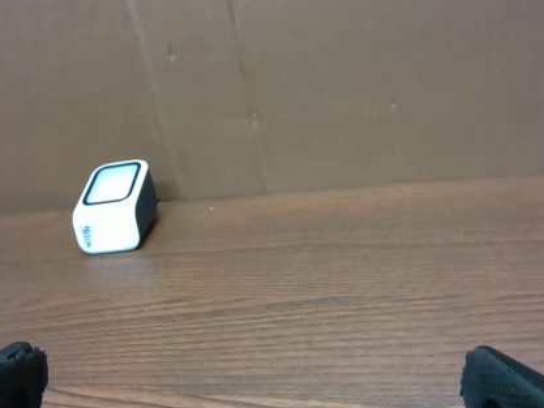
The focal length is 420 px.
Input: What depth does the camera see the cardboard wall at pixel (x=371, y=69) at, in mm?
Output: 555 millimeters
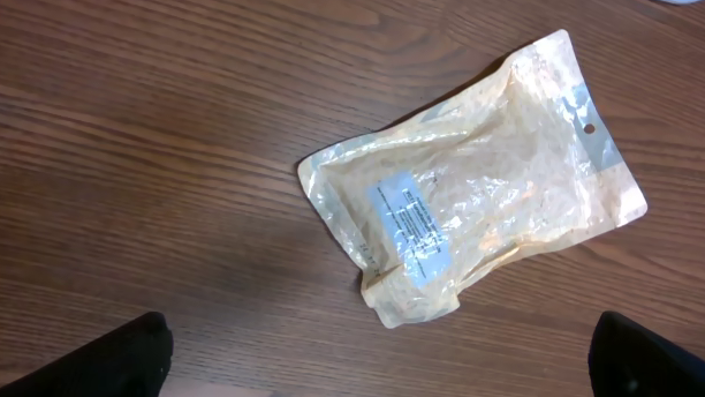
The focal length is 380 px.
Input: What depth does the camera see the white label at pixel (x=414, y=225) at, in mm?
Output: 251 millimeters
